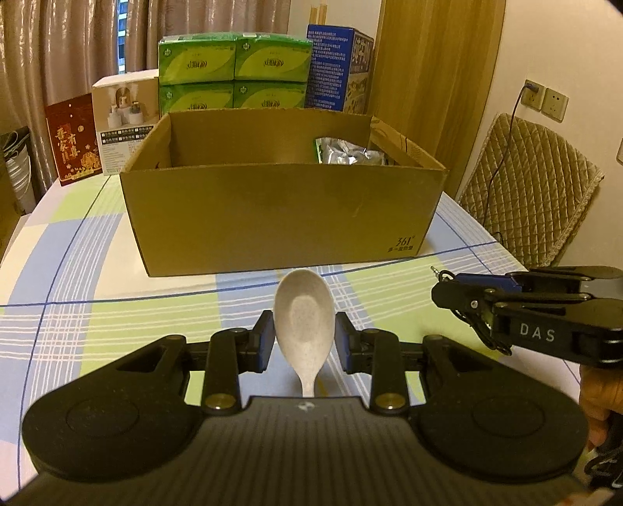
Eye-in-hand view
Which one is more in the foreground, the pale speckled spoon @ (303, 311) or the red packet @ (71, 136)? pale speckled spoon
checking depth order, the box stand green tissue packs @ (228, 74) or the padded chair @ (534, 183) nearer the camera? box stand green tissue packs
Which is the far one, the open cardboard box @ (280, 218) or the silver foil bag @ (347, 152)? silver foil bag
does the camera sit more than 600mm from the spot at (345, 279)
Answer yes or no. no
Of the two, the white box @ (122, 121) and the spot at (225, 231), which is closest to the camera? spot at (225, 231)
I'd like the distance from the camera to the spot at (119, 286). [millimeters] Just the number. 274
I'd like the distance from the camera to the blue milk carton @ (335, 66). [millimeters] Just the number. 461
